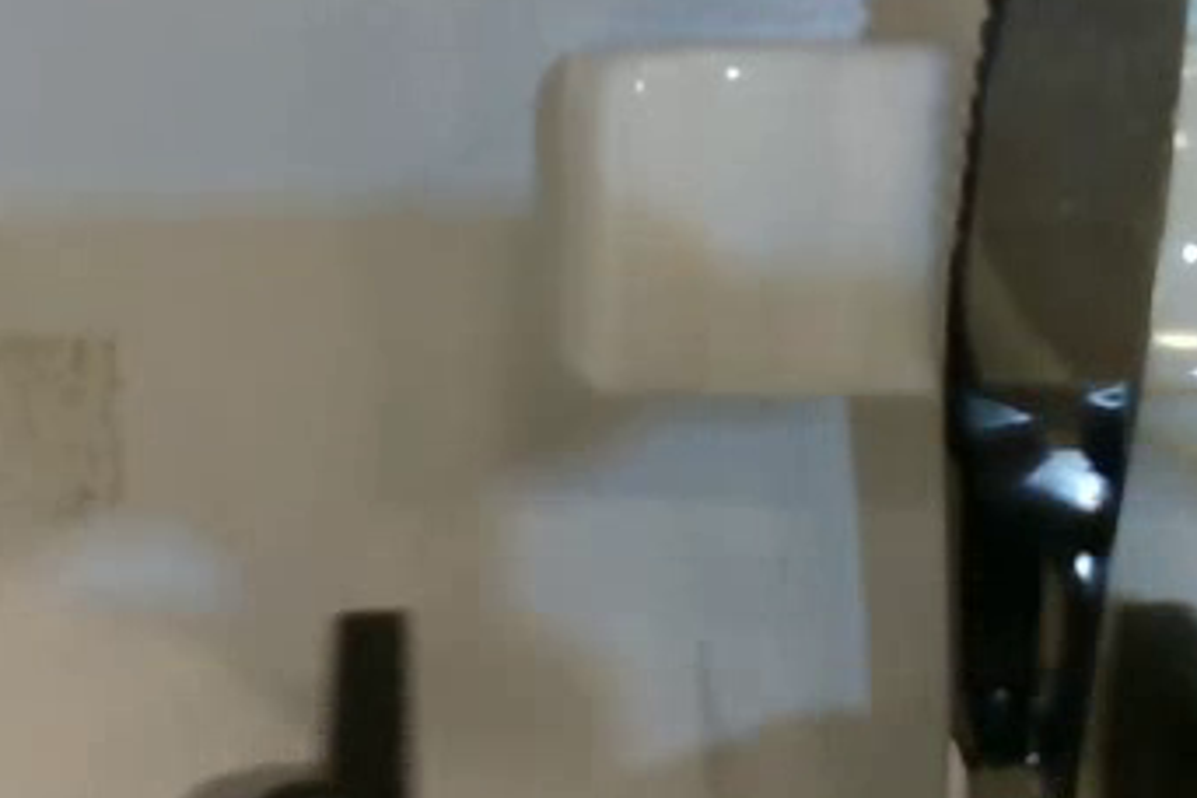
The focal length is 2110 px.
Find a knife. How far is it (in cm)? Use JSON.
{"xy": [1072, 131], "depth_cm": 17.7}
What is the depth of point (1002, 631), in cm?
18.7
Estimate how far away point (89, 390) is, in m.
0.21
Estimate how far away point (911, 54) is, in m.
0.18
